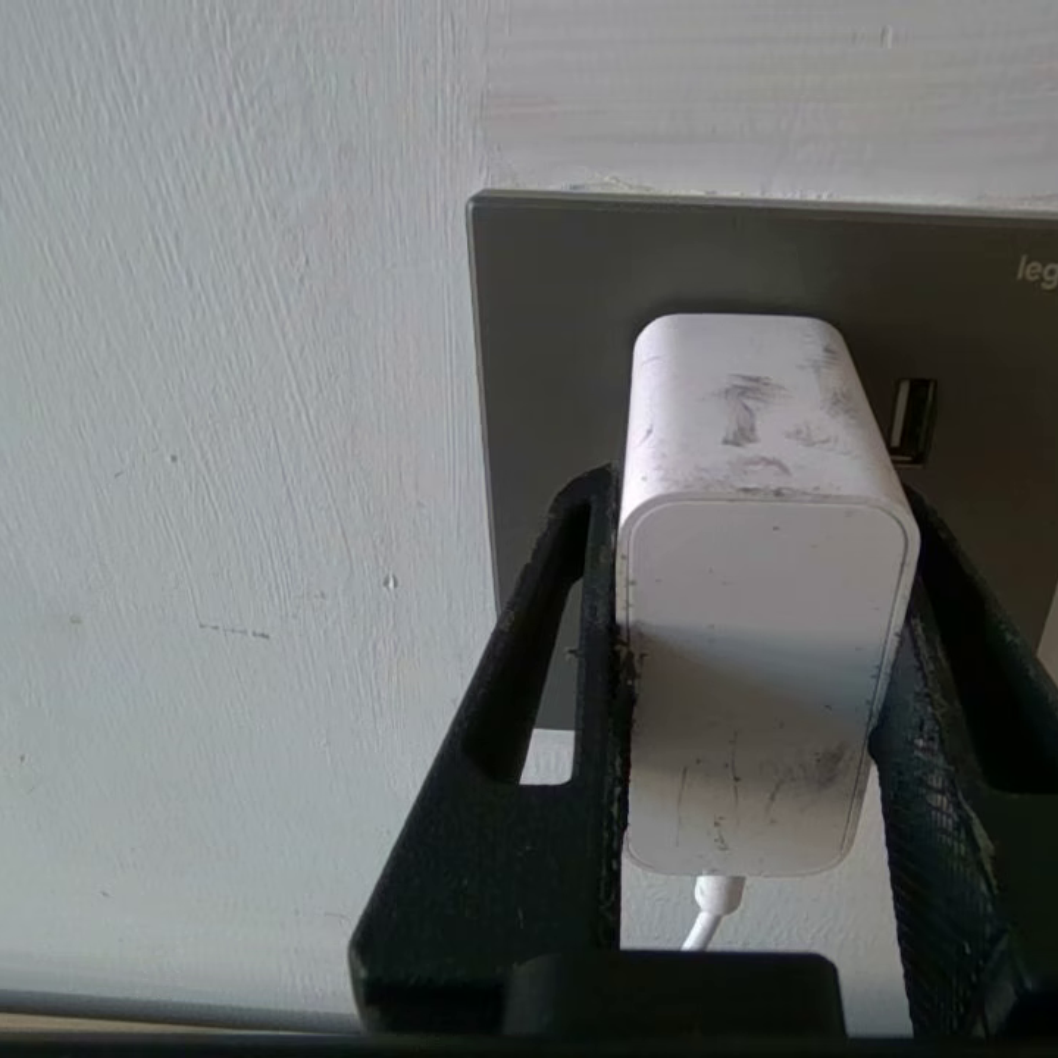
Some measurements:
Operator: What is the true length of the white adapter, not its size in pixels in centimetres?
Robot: 7 cm
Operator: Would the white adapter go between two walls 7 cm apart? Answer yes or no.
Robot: Yes
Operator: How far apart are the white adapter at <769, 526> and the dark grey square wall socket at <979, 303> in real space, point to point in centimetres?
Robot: 6 cm
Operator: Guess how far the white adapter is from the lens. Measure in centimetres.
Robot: 9 cm
